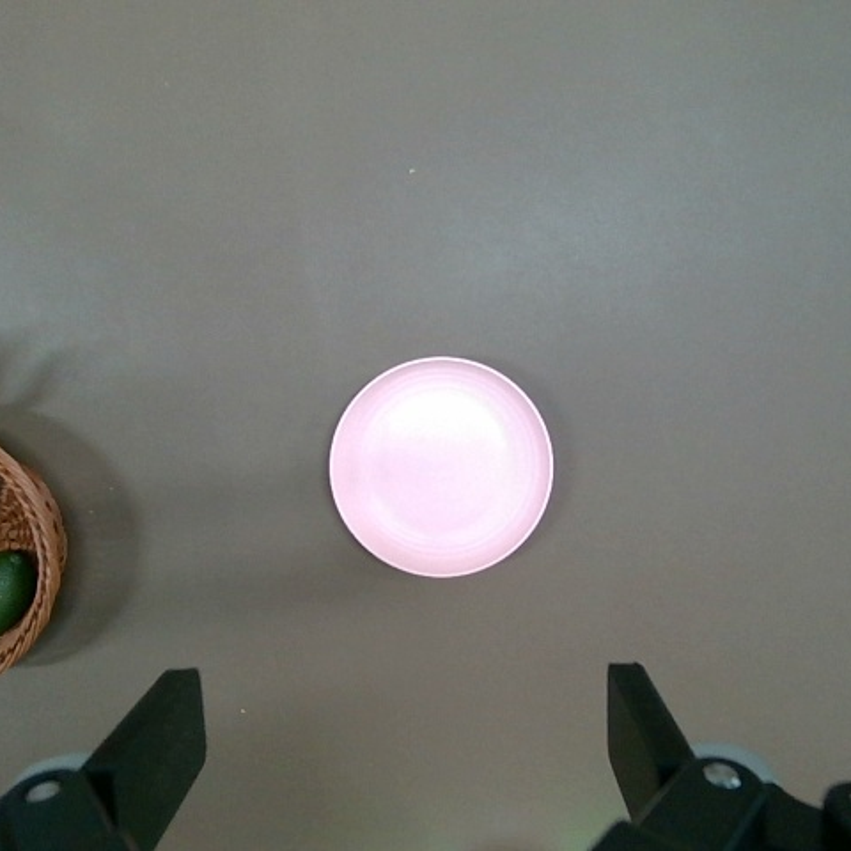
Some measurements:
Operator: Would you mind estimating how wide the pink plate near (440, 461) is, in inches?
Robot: 7.7 in
